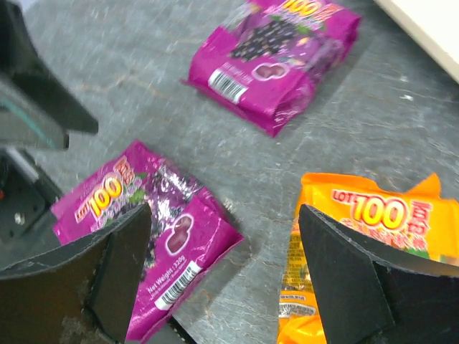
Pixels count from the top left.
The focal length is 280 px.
Operator: In this wrist-camera shot, is the purple candy bag seen at (262, 64) to the right or the left of the orange bag seen at (414, 221)?
(a) left (b) right
Robot: a
Operator: The purple candy bag seen at (262, 64) won't move. To reach it, does the orange bag seen at (414, 221) go up or down in the image?
(a) down (b) up
Robot: b
